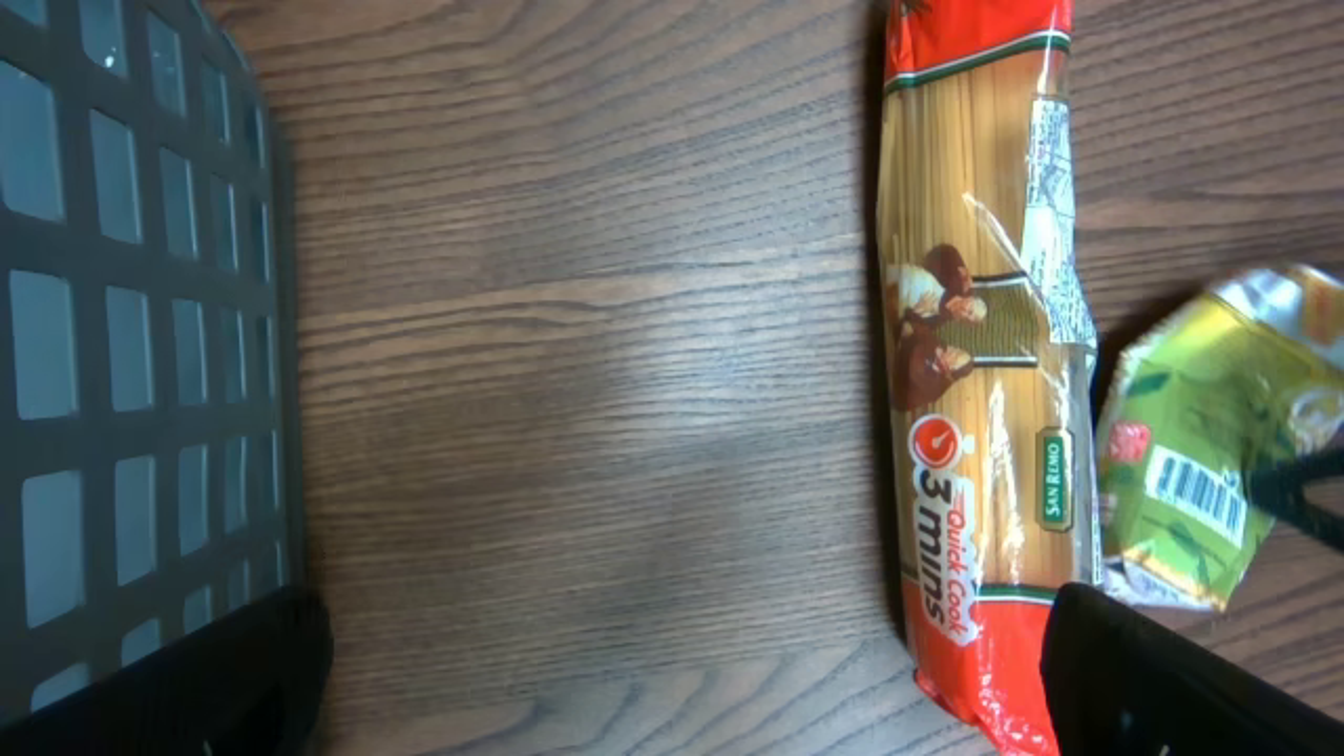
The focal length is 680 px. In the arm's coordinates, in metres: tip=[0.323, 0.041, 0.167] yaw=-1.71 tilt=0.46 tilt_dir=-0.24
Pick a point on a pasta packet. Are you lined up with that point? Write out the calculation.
Pasta packet: pixel (992, 334)
Going straight down, the gripper lands at: (649, 468)
Offset right in the picture ≈ 0.110 m
Offset up in the picture ≈ 0.050 m
Picture right, in the arm's axes = (cos(yaw), sin(yaw)) = (cos(-1.71), sin(-1.71)) = (-0.139, -0.990)
Picture up, in the arm's axes = (-sin(yaw), cos(yaw)) = (0.990, -0.139)
Move = offset right × picture right + offset up × picture up = 0.110 × (-0.139, -0.990) + 0.050 × (0.990, -0.139) = (0.034, -0.116) m
New position = tip + move = (0.323, 0.041) + (0.034, -0.116) = (0.357, -0.075) m
Length of the move = √(0.034² + (-0.116)²) = 0.121 m
Lined up (within 0.02 m)? 0.121 ≥ 0.02, so no
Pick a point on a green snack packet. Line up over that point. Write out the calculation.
Green snack packet: pixel (1225, 402)
Going straight down, the gripper lands at: (649, 468)
Offset right in the picture ≈ 0.197 m
Offset up in the picture ≈ 0.029 m
Picture right, in the arm's axes = (cos(yaw), sin(yaw)) = (cos(-1.71), sin(-1.71)) = (-0.139, -0.990)
Picture up, in the arm's axes = (-sin(yaw), cos(yaw)) = (0.990, -0.139)
Move = offset right × picture right + offset up × picture up = 0.197 × (-0.139, -0.990) + 0.029 × (0.990, -0.139) = (0.001, -0.199) m
New position = tip + move = (0.323, 0.041) + (0.001, -0.199) = (0.324, -0.158) m
Length of the move = √(0.001² + (-0.199)²) = 0.199 m
Lined up before the move (within 0.02 m)? 0.199 ≥ 0.02, so no
